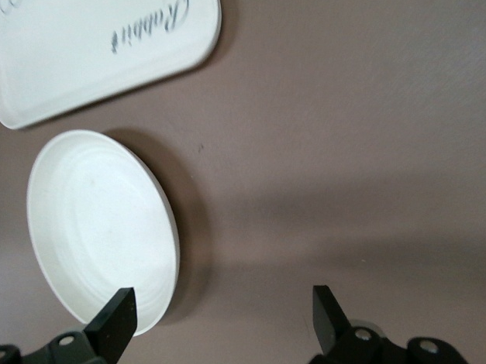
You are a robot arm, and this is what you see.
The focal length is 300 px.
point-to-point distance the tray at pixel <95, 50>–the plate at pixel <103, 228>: 17.1 cm
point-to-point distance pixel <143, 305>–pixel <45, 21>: 30.0 cm
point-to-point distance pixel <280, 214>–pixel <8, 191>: 37.0 cm
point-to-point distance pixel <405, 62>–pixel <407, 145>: 4.7 cm
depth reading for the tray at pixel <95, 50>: 27.5 cm
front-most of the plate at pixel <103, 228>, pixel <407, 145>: Pixel <407, 145>
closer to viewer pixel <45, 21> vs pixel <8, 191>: Pixel <45, 21>
